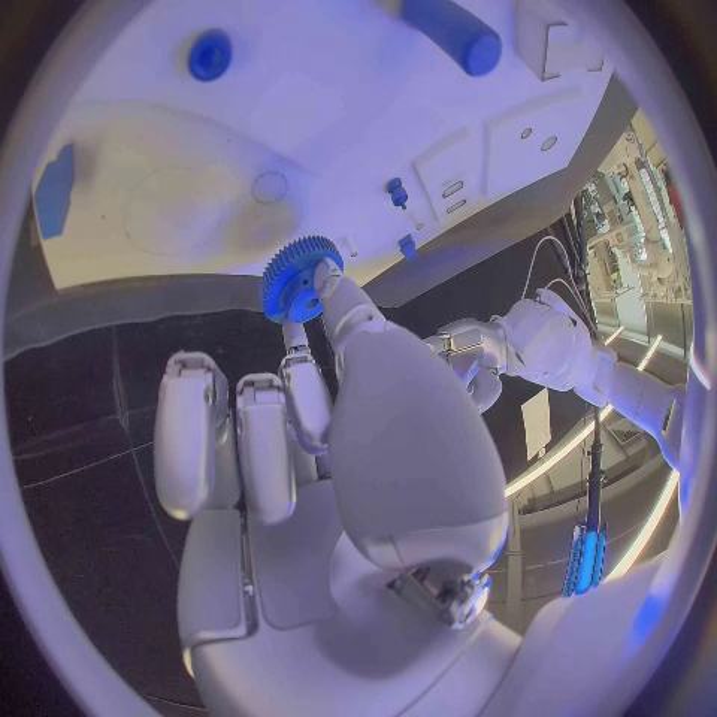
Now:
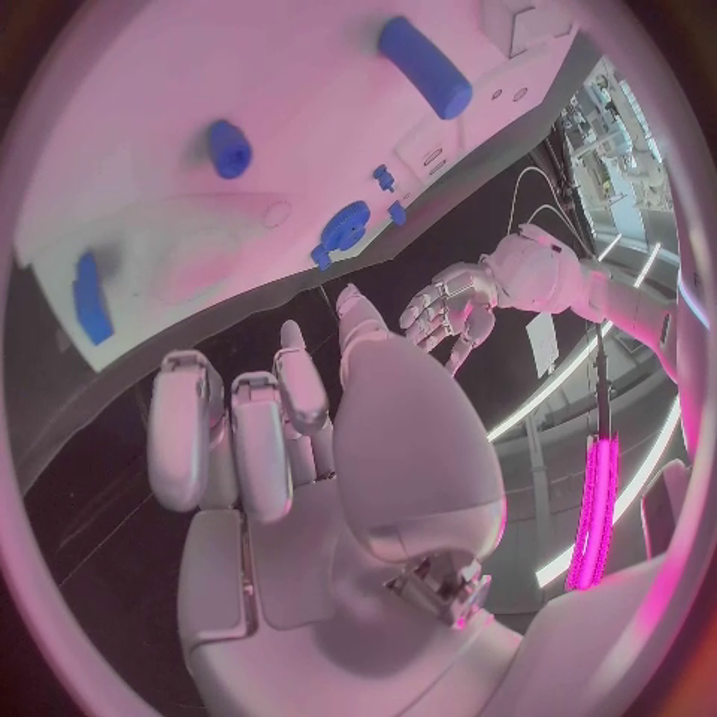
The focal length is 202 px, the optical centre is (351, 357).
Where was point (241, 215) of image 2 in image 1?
[227, 168]
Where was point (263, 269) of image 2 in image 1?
[250, 255]
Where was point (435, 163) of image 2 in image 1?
[454, 200]
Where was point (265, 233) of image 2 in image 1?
[254, 207]
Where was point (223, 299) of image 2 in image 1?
[201, 272]
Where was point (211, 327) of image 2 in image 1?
[186, 303]
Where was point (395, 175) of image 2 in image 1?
[409, 193]
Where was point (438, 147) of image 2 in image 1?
[459, 179]
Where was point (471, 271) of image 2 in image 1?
[481, 328]
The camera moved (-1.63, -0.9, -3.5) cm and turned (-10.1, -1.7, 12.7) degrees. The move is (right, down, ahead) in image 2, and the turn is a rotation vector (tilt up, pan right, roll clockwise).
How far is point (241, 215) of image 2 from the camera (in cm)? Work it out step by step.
Match in image 1: (227, 168)
Lens distortion: too large to triangulate
Depth by eye: about 10.3 cm
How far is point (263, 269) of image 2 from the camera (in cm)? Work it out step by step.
Match in image 1: (250, 255)
Lens distortion: too large to triangulate
Depth by eye: about 19.0 cm
